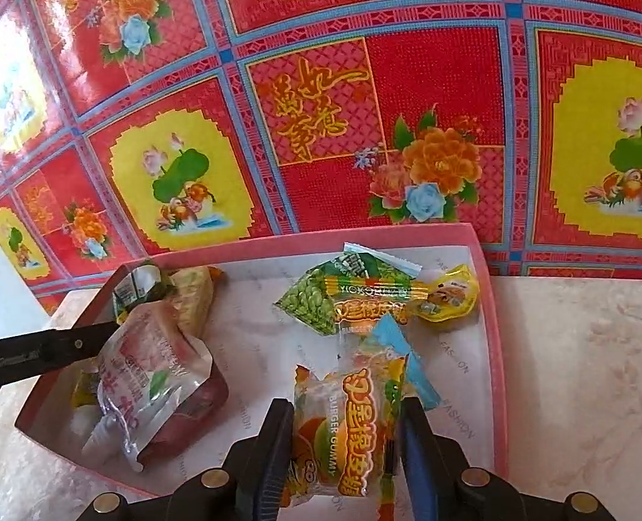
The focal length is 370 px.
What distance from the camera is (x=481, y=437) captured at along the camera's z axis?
13.2cm

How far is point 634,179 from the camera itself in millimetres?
149

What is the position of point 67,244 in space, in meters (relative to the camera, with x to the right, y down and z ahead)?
(-0.265, -0.027, 0.318)

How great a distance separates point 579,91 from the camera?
13.7 cm

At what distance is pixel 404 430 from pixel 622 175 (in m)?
0.18

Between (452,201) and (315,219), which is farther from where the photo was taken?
(315,219)

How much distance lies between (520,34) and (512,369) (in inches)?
6.53

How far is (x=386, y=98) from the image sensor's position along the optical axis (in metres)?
0.18

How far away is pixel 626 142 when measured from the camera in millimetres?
139

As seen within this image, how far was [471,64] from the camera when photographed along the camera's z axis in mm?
151

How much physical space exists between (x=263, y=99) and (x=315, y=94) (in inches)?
1.18

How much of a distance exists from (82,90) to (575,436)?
0.36 m

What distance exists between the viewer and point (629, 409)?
0.373ft

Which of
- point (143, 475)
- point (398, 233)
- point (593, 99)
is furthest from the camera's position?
point (398, 233)

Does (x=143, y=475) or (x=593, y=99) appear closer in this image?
(x=593, y=99)

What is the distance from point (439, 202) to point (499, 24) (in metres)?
0.11

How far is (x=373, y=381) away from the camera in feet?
0.35

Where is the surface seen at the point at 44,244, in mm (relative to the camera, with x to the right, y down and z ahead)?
(-312, -31, 329)

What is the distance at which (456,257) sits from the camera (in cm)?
21.5

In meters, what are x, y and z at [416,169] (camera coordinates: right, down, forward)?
(0.052, -0.052, 0.197)

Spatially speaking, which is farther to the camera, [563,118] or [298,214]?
[298,214]

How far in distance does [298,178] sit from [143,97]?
0.12 metres

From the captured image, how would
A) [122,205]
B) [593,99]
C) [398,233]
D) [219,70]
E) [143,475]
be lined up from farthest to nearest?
[122,205], [398,233], [219,70], [143,475], [593,99]
